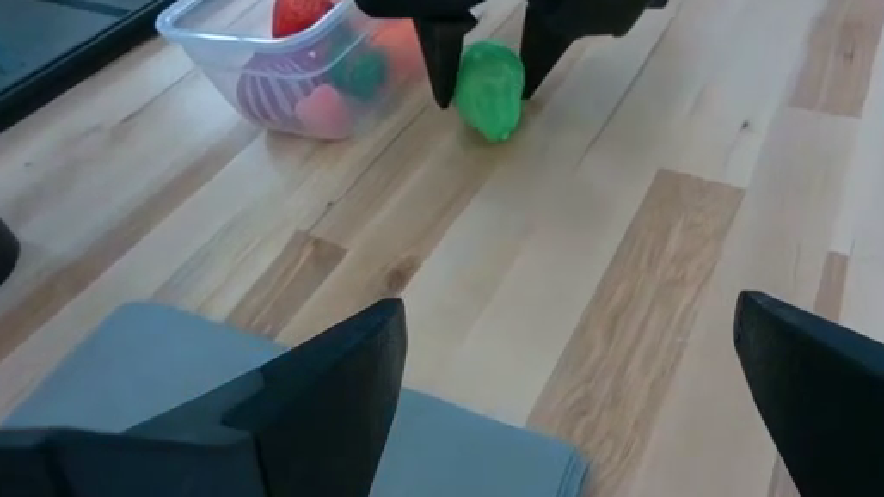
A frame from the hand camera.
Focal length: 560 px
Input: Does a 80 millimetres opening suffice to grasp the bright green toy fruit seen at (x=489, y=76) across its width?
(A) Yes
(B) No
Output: A
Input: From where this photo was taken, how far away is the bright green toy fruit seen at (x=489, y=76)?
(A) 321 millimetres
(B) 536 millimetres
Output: A
